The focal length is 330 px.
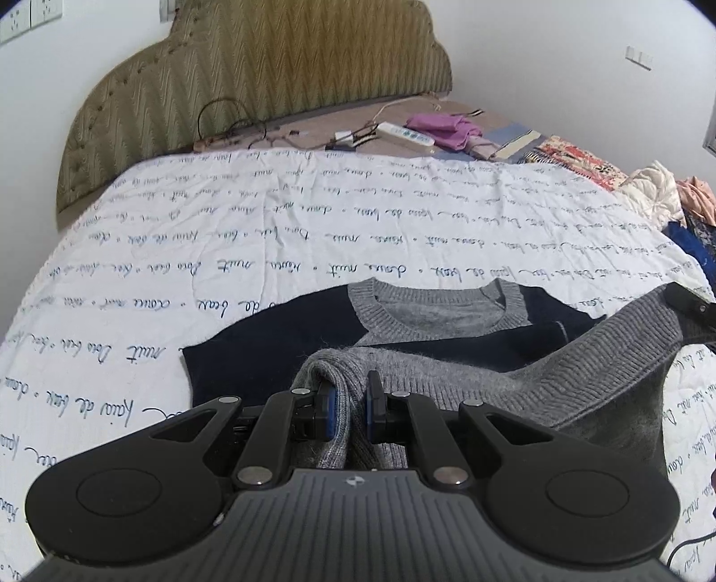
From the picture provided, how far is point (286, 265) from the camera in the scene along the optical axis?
38.5cm

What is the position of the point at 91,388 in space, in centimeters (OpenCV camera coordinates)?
(-25.0, 8.3, 23.9)

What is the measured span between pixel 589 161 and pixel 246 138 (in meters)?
1.255

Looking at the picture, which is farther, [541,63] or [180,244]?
[541,63]

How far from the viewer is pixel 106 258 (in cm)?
36.6

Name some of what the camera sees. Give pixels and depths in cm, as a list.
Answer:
- sweater [277,353]: 28.8 cm
- bedspread [313,224]: 44.9 cm

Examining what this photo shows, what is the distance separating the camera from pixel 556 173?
0.696 m

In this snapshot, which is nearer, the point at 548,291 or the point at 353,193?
the point at 548,291

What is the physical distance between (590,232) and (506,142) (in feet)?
2.406

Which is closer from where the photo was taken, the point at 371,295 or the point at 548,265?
the point at 371,295

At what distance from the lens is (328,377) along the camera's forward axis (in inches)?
5.09

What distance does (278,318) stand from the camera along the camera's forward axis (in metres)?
0.319

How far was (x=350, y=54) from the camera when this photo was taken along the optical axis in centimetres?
101.7

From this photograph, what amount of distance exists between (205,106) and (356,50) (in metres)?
0.669

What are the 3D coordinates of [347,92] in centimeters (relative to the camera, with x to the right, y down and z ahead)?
(-2.1, -82.0, 113.2)

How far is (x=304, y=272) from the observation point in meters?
0.379

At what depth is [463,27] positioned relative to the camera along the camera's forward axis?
58.58 inches

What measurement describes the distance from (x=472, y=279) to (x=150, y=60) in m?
0.854
